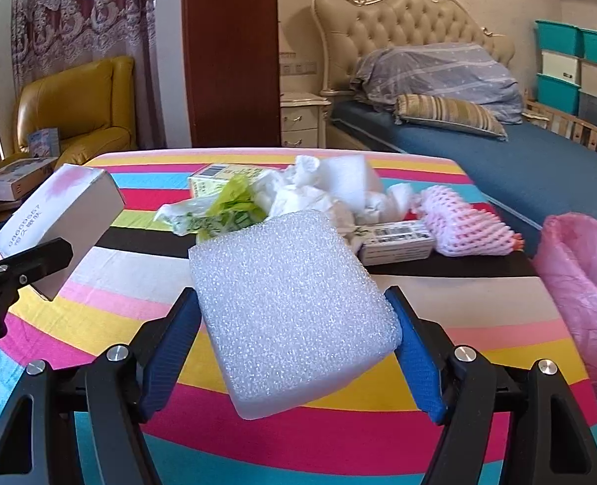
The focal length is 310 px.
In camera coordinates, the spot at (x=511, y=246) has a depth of 248 millimetres.
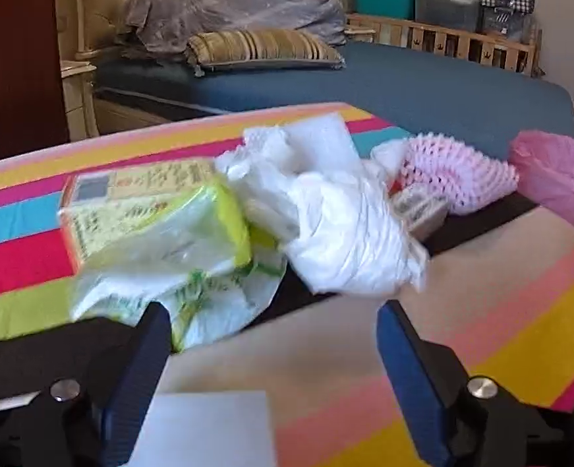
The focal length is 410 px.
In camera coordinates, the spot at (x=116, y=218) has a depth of 228 millimetres.
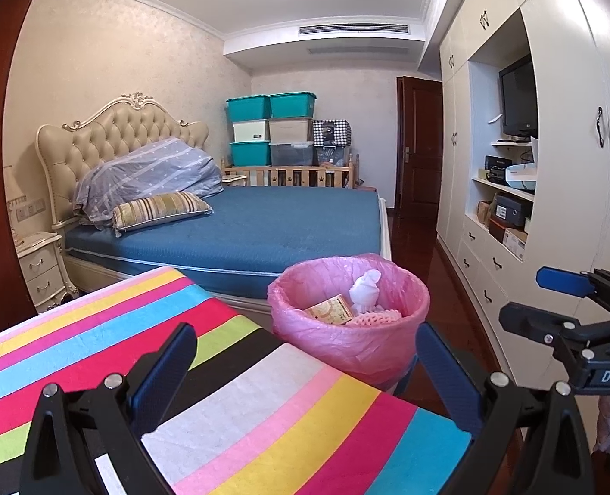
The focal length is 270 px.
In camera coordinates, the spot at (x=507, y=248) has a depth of 1099 millimetres.
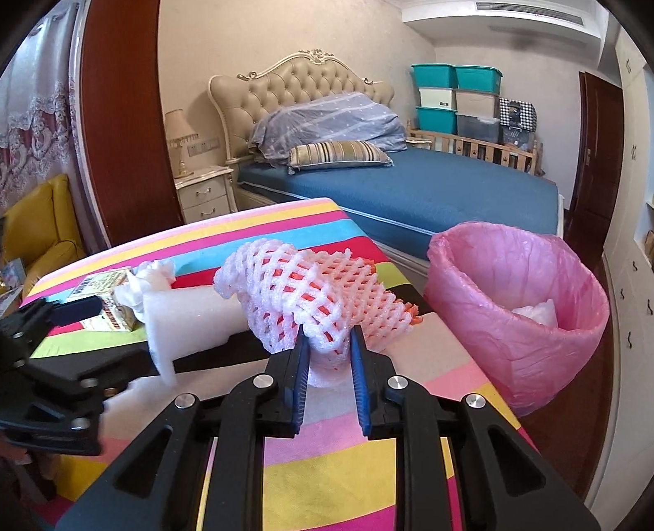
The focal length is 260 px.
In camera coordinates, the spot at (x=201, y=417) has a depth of 61 millimetres.
